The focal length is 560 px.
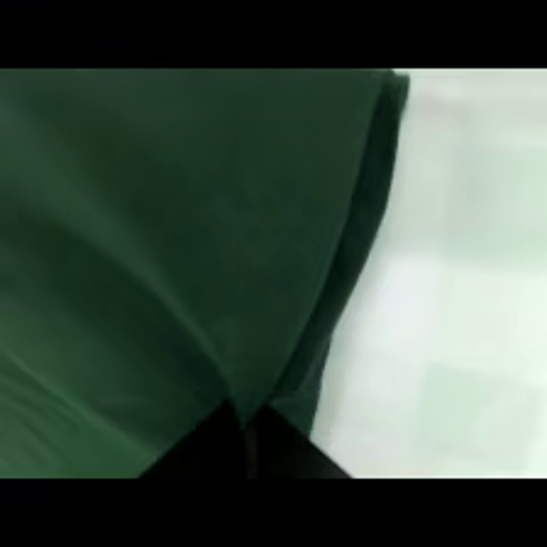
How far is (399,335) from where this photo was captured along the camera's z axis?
21.9cm

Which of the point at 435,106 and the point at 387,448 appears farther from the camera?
the point at 387,448

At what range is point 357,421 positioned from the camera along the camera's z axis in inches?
9.66

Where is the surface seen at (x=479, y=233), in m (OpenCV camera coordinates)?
(0.081, -0.024, 0.187)

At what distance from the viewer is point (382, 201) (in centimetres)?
19.8

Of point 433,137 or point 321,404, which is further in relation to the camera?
point 321,404

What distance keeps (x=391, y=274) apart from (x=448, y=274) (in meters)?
0.02

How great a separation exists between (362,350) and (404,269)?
4.0 cm

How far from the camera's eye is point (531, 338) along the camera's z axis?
0.636ft

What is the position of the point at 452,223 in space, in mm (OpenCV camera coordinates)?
(73, -27, 190)

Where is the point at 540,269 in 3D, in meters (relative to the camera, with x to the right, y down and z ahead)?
(0.098, -0.011, 0.182)

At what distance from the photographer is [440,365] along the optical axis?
215 millimetres

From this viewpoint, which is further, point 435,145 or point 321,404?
point 321,404

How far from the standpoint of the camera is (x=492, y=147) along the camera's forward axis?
17.4 cm

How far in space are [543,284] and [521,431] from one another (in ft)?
0.20

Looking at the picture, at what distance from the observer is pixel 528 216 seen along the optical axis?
0.581ft

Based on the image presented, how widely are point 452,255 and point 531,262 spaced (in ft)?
0.08

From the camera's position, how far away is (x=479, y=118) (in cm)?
17.2

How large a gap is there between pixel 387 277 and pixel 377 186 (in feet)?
0.11

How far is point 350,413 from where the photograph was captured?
0.805ft

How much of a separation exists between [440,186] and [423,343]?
2.41 inches
